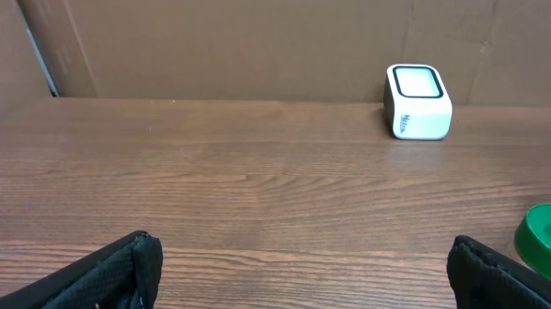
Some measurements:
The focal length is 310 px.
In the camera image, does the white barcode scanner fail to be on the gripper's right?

no

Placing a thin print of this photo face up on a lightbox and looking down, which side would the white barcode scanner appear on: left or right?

right

